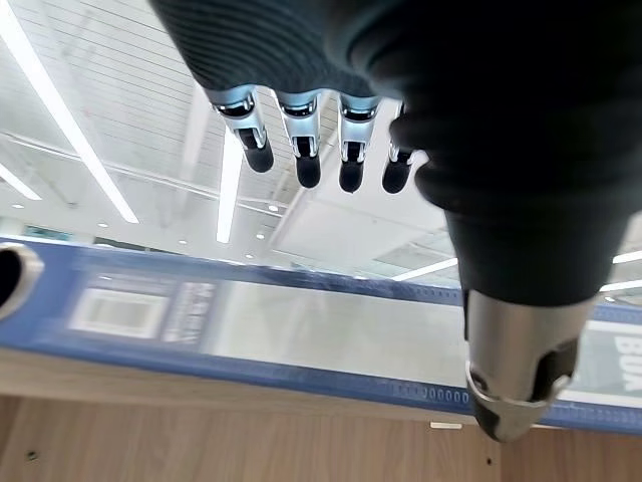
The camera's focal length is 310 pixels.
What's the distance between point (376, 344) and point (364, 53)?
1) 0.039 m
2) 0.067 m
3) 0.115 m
3
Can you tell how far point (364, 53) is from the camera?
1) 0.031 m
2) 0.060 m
2
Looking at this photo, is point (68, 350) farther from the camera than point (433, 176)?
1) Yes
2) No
1
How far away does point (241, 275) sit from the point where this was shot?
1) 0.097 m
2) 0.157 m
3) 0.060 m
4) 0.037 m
2
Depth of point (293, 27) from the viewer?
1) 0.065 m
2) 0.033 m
1
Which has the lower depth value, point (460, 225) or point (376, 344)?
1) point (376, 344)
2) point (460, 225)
2
